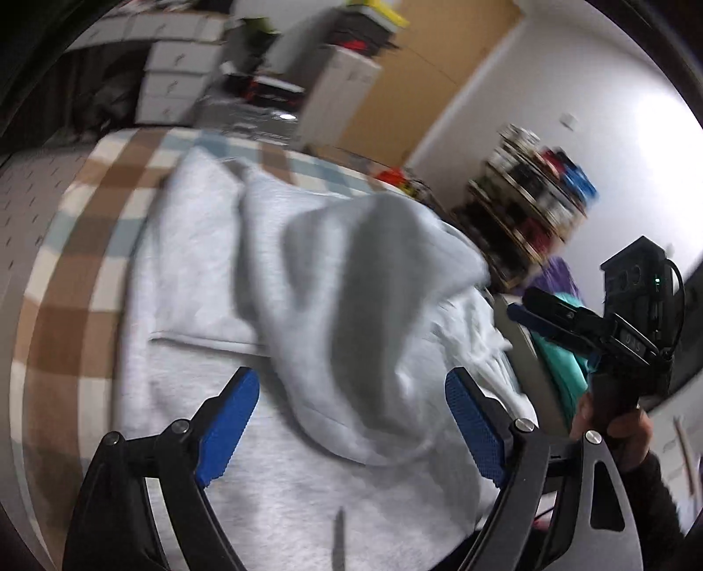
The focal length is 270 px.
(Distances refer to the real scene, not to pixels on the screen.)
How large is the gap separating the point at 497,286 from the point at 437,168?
1.203 metres

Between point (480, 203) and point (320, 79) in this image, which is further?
point (480, 203)

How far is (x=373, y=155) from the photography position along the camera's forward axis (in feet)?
6.600

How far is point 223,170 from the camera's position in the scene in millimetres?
270

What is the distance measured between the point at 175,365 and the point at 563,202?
153.4 centimetres

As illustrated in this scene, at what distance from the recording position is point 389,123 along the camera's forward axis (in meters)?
1.779

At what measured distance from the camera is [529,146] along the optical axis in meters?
1.080

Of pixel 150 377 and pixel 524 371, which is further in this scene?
pixel 524 371

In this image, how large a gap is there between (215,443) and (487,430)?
0.276 feet

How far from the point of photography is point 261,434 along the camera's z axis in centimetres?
17.0

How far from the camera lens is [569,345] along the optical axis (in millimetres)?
185

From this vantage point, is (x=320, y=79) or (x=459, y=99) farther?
(x=459, y=99)

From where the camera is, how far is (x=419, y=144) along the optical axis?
6.635 ft

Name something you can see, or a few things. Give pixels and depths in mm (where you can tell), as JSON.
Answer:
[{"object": "large light-grey garment", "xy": [334, 308]}, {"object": "shoe rack", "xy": [536, 207], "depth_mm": 1085}, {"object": "checked cover", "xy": [66, 281]}]

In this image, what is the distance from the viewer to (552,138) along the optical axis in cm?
112.5

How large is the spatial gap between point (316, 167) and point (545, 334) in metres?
0.479

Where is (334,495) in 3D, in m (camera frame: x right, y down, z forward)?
(-0.013, 0.145, 0.164)

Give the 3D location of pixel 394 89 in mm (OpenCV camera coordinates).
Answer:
(313, -1553, 1523)
